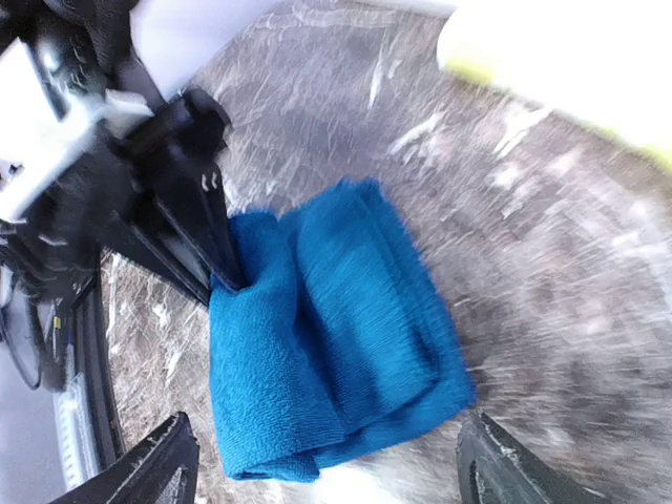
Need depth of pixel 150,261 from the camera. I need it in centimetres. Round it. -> Around 16 cm.
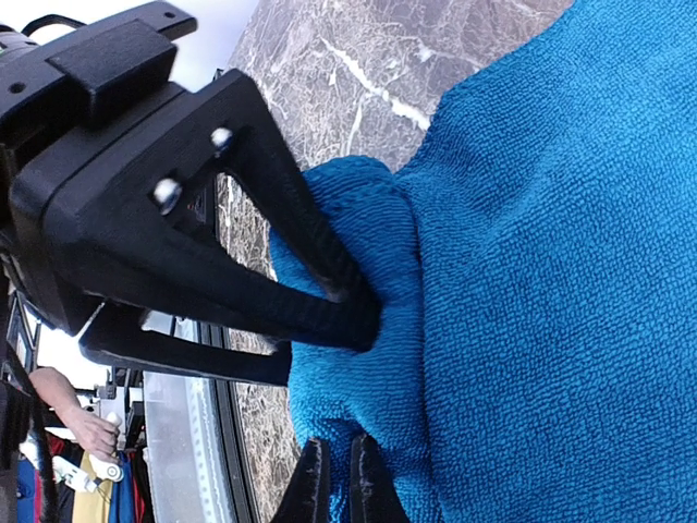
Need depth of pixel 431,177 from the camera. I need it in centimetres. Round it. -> Around 11 cm.
